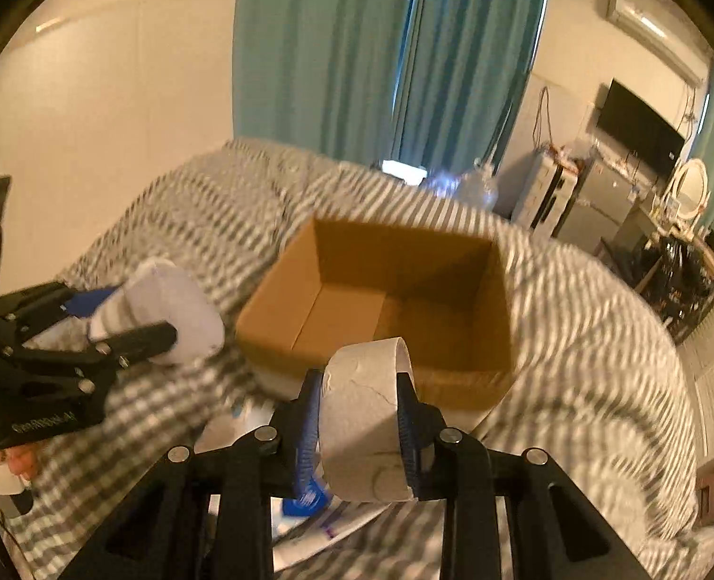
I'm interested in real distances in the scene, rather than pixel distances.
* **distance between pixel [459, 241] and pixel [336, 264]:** 0.158 m
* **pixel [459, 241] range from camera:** 0.312 m
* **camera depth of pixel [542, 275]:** 0.393 m
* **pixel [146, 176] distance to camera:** 0.452 m
